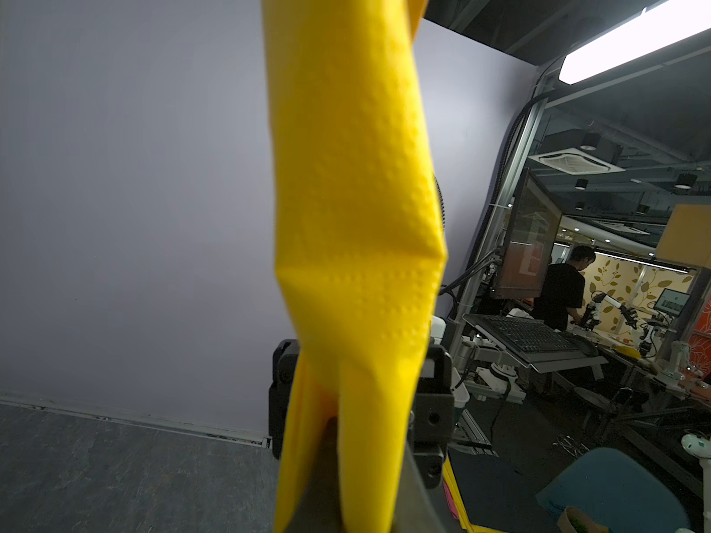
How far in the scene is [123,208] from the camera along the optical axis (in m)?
0.60

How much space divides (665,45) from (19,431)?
1201mm

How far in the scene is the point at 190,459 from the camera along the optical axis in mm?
602

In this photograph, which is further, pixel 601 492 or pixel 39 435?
pixel 601 492

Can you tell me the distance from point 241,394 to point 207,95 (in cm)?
61.2

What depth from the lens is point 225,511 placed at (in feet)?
1.75

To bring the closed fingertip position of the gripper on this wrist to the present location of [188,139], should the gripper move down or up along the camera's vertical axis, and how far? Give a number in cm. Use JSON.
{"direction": "up", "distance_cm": 28.6}

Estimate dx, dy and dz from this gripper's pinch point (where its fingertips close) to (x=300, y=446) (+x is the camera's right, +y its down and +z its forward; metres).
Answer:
(-0.013, -0.007, -0.018)

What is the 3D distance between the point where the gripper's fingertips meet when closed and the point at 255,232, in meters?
0.60

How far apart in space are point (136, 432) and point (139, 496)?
0.465 ft

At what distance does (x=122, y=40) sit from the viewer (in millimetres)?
543

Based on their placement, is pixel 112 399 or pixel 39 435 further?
pixel 112 399

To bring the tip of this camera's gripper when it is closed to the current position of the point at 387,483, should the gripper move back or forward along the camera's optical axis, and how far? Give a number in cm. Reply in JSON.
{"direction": "back", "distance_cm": 3.6}

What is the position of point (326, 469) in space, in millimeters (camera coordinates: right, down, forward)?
(-7, 44, 70)

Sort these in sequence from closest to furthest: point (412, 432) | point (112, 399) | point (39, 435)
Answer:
1. point (412, 432)
2. point (39, 435)
3. point (112, 399)

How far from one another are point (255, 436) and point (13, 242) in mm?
617

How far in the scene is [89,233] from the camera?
1.981 feet

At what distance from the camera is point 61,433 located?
570 mm

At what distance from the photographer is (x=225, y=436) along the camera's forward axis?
26.79 inches

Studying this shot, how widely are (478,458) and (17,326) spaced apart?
1121 millimetres

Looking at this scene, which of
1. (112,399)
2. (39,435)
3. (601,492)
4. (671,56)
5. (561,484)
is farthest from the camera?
(561,484)

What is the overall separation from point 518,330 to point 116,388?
3.081 ft

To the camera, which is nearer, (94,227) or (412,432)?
(412,432)

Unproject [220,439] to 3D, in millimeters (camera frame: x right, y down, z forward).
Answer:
(-297, 355, 662)

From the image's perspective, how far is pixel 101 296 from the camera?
63.0 centimetres

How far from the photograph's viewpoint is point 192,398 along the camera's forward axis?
700 mm

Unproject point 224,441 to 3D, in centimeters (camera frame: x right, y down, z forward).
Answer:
(-28.8, 35.8, 66.2)
